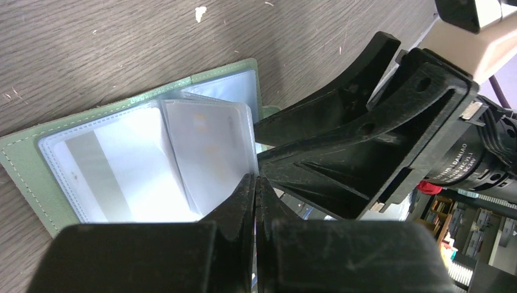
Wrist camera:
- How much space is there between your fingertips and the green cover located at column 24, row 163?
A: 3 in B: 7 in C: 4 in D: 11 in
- C
